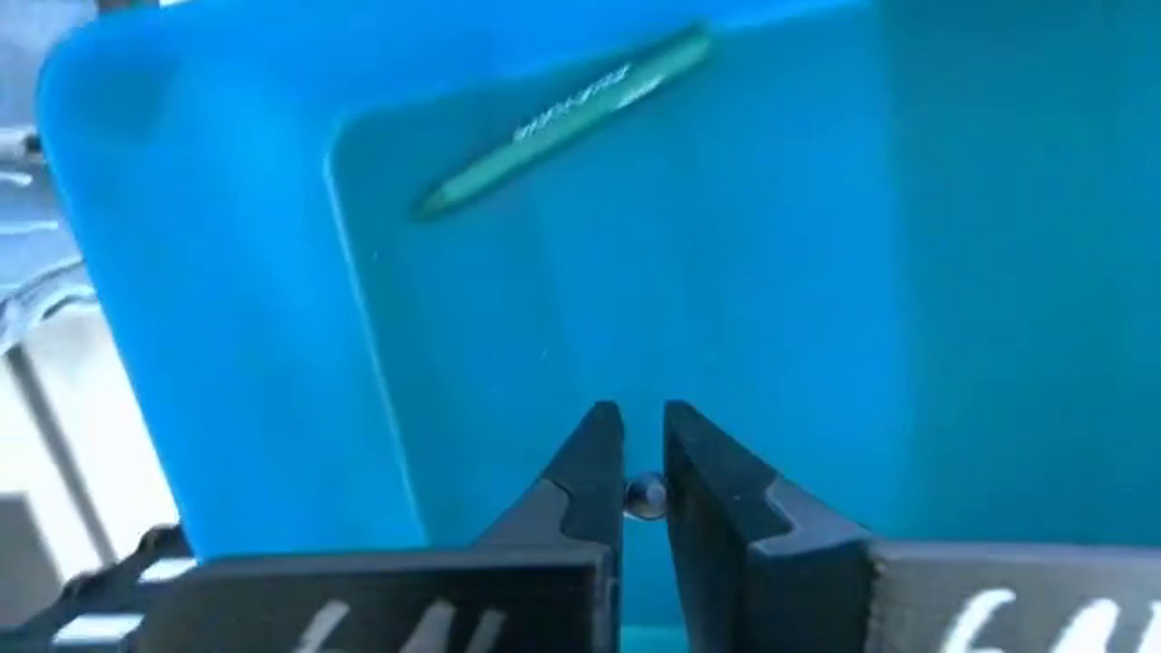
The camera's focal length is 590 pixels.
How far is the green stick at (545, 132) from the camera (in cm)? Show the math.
Actual size ≈ 8.4 cm
Edge pixels: (421, 207), (707, 36)
Apparent size = √((707 - 421)² + (207 - 36)²) = 333 px
Distance from the camera = focal length × actual size / apparent size = 590 × 8.4 / 333 = 14.9 cm
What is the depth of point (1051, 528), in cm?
15.1
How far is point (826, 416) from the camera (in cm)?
15.6
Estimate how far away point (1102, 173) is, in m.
0.128
